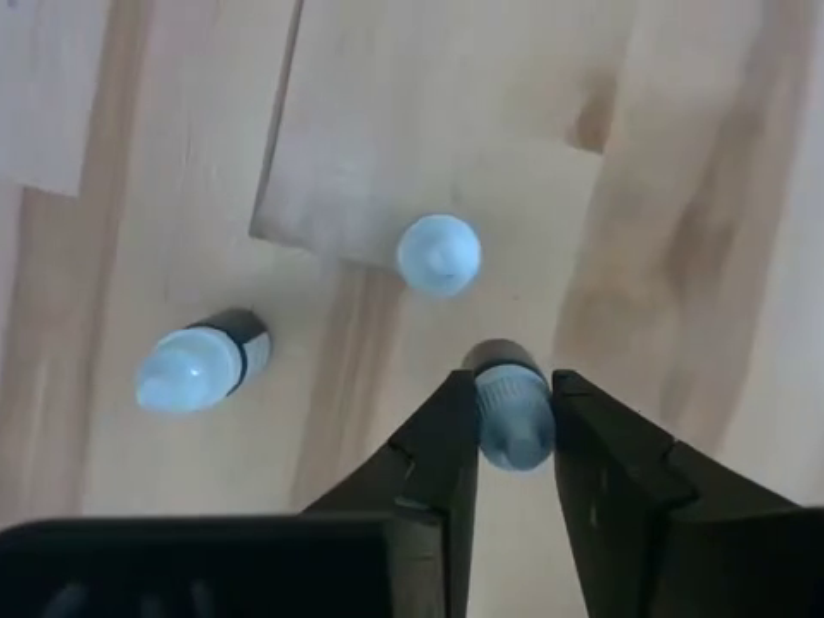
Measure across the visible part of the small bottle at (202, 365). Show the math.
True span ≈ 1.7 cm
Edge pixels: (186, 328), (217, 401)
Span in the image = √((217 − 186)² + (401 − 328)²) = 79 px
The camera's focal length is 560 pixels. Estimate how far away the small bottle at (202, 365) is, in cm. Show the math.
Distance = focal length × true span ÷ span in the image = 560 × 1.7 ÷ 79 = 12.1 cm
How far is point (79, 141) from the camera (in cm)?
14.1
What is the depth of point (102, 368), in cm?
14.8
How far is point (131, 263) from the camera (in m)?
0.145
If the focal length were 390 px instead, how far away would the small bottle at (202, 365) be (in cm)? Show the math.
Distance = focal length × true span ÷ span in the image = 390 × 1.7 ÷ 79 = 8.4 cm
